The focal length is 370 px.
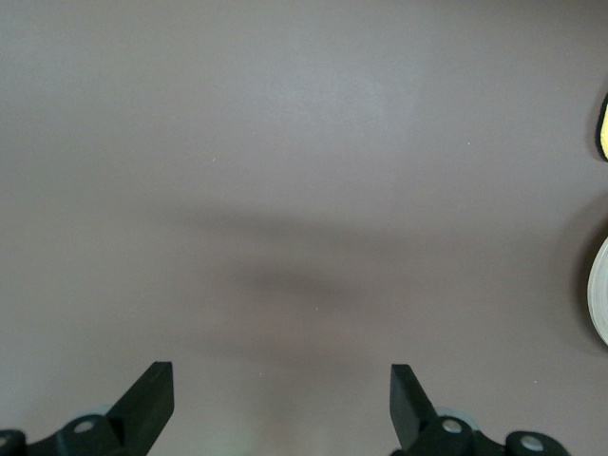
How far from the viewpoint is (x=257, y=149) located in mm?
532

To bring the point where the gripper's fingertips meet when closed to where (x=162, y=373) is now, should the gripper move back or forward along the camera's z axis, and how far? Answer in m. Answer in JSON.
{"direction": "back", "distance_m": 0.024}

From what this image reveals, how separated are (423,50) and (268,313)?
44.6cm

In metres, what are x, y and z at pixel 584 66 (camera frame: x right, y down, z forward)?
(0.377, -0.226, 0.496)

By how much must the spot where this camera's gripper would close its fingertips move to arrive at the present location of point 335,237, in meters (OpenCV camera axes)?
(0.054, -0.055, 0.393)

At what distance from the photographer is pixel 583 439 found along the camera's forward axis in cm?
62.4

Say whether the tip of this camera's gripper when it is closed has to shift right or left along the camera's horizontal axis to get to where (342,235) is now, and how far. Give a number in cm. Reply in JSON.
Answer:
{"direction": "right", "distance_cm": 6.4}

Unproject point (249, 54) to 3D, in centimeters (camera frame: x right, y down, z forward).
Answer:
(-7.9, -24.5, 50.5)

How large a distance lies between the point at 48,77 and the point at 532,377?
0.873 m

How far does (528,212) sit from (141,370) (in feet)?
2.190

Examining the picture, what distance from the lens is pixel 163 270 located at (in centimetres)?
57.7

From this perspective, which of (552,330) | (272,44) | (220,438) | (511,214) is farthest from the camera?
(220,438)

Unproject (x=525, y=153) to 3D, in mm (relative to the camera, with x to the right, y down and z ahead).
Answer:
(314, -113, 524)

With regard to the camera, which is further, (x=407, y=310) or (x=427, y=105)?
(x=407, y=310)

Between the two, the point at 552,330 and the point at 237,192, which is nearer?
the point at 237,192

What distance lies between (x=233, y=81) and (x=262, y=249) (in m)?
0.245

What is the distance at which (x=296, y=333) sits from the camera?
0.594m

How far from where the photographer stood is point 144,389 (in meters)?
0.127

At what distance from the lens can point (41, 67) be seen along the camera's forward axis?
515mm

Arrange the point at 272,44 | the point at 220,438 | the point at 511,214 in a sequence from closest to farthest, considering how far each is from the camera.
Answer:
the point at 272,44
the point at 511,214
the point at 220,438

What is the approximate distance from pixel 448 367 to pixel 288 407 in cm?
27.7

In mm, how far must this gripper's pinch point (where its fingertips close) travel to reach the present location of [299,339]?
446

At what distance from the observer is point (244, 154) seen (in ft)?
1.752

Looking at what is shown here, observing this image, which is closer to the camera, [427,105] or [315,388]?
[427,105]

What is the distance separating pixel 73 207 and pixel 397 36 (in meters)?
0.534

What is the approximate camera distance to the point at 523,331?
0.584m

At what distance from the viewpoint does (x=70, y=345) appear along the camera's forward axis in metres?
0.611
